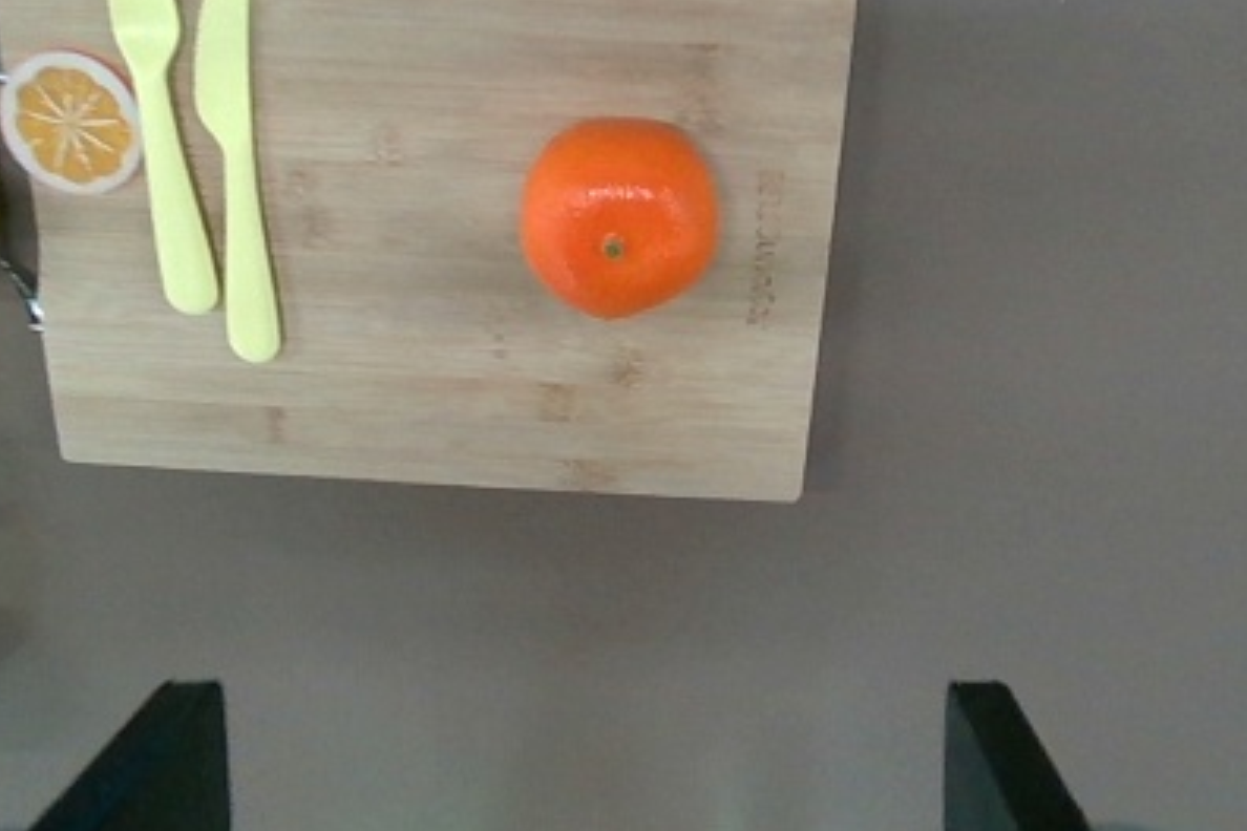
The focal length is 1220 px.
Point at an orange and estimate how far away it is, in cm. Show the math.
Pixel: (625, 193)
Endpoints: (618, 118), (618, 316)
Span in the image = 316 − 118 = 198 px
True span ≈ 7.4 cm
Depth = focal length × true span / span in the image = 1220 × 7.4 / 198 = 45.6 cm
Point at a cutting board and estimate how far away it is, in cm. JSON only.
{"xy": [420, 58], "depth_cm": 47.2}
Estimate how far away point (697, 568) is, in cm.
56.8
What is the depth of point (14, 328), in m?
0.528
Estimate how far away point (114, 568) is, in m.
0.571
